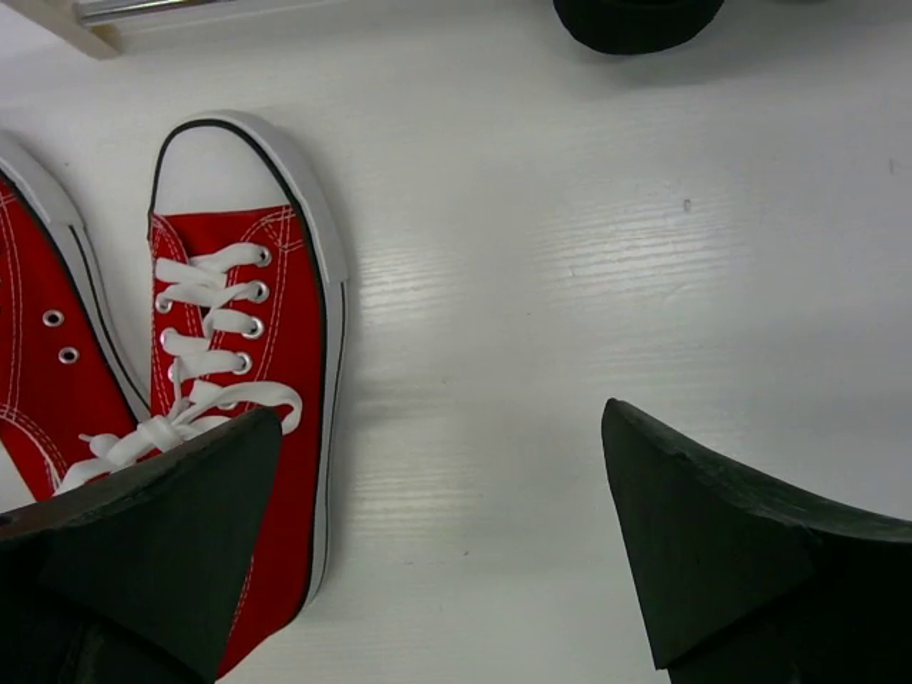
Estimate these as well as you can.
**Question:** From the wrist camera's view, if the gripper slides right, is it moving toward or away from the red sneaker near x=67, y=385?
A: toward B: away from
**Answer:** B

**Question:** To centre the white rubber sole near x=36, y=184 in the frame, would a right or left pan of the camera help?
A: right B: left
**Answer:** B

